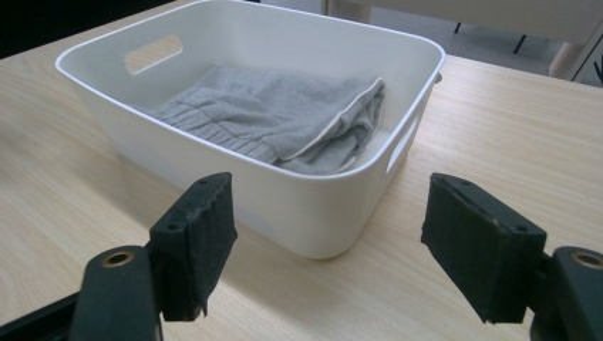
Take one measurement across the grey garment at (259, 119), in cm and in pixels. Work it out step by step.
Actual size: about 19.6 cm
Endpoints: (150, 110), (375, 129)
Size in pixels = sqrt((375 - 150)^2 + (129 - 110)^2) = 226 px
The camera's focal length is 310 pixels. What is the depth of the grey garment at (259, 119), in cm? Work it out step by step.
Distance from the camera = focal length * actual size / size in pixels = 310 * 19.6 / 226 = 26.9 cm
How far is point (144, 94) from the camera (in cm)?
32.5
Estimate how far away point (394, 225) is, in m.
0.243
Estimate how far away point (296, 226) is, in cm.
18.9
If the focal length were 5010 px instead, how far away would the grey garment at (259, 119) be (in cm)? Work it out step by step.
Distance from the camera = focal length * actual size / size in pixels = 5010 * 19.6 / 226 = 434.5 cm
